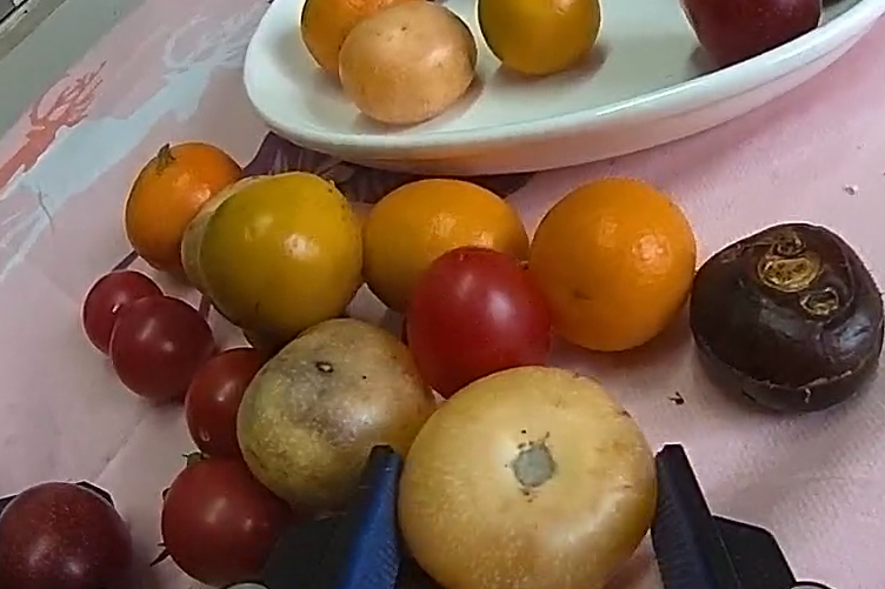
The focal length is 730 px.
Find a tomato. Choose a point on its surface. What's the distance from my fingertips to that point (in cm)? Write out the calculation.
Where the fingertips would meet: at (537, 483), depth ≈ 12.9 cm
Tomato: at (477, 312), depth ≈ 13.4 cm
Forward = object depth - fingertip depth = 13.4 - 12.9 = 0.5 cm
Right of the fingertips ≈ -1.1 cm
Down from the fingertips ≈ -3.1 cm
Total distance = √(forward² + right² + down²) = √(0.5² + (-1.1)² + (-3.1)²) = 3.3 cm
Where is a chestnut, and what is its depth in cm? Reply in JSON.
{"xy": [784, 306], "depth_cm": 12.9}
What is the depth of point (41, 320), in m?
0.247
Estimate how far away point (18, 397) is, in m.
0.221
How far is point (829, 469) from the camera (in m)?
0.124
